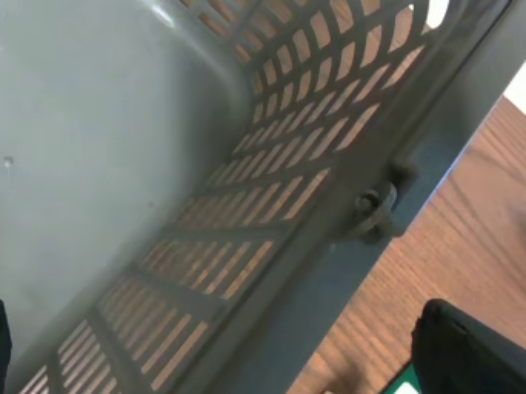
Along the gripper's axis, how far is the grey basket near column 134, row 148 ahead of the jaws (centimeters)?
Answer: 27.7 centimeters.
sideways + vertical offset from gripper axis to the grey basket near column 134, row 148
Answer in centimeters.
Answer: You'd move 5.8 centimeters left and 9.6 centimeters down.
